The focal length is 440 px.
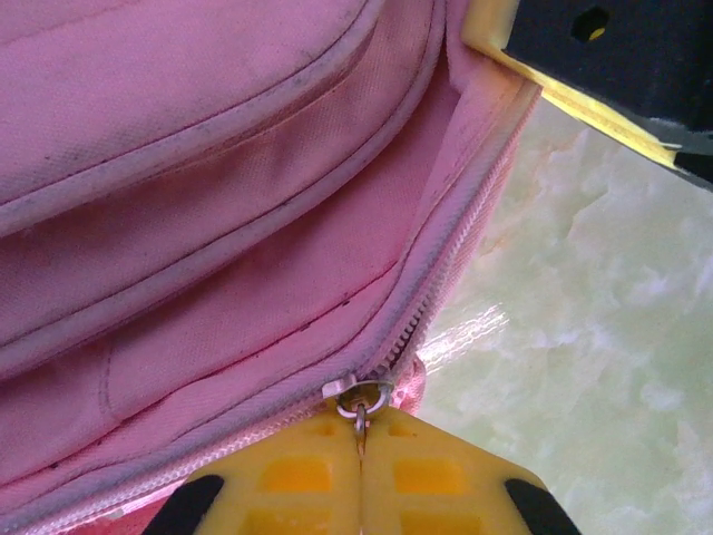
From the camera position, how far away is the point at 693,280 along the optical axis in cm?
20.4

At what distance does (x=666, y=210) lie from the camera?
7.66 inches

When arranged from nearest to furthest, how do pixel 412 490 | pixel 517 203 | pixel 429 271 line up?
1. pixel 412 490
2. pixel 429 271
3. pixel 517 203

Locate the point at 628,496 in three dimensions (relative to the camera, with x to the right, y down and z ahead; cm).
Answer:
(13.7, 11.5, 21.8)

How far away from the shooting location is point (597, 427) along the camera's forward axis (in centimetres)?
20.7

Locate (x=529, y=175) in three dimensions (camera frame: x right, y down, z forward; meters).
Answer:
(0.071, -0.038, 0.179)

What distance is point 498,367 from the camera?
0.626ft

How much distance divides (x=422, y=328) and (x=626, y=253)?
0.477ft

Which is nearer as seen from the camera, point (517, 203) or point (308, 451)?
point (308, 451)

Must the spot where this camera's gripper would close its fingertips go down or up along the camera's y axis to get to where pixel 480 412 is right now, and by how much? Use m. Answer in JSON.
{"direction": "down", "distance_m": 0.035}

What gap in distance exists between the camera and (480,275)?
0.182 metres

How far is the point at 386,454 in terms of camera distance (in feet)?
0.231

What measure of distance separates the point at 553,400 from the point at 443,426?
0.175 feet

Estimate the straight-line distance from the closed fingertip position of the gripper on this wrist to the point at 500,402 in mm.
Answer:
121

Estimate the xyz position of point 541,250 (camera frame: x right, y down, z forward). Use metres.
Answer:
(0.079, -0.007, 0.185)

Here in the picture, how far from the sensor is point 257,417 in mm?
96

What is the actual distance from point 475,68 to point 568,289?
121 millimetres

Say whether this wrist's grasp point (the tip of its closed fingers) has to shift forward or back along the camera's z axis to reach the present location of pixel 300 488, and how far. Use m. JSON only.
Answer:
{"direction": "back", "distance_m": 0.024}

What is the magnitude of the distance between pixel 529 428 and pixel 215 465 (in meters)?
0.172

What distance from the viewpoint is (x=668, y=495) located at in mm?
223

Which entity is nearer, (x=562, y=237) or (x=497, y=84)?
(x=497, y=84)

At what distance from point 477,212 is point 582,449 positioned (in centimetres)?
16.6

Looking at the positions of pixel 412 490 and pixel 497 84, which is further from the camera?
pixel 497 84

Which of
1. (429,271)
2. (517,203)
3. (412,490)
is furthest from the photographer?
(517,203)

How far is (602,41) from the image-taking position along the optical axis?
0.075 meters

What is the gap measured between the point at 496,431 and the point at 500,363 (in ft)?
0.106

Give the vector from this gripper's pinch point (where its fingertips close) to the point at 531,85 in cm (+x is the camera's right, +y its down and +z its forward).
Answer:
(4.1, -7.3, 0.8)
